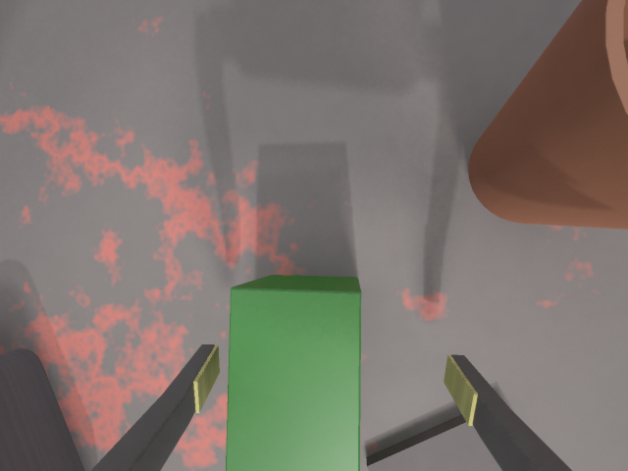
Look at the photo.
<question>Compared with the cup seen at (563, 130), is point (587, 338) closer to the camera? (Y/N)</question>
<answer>N</answer>
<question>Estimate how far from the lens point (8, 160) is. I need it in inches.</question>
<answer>7.4in</answer>
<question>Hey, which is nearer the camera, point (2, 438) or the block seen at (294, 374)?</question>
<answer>The block seen at (294, 374)</answer>
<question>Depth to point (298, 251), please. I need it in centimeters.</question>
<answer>16.2cm</answer>
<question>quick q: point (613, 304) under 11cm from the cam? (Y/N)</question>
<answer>N</answer>
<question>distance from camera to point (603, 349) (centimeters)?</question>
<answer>14.1cm</answer>
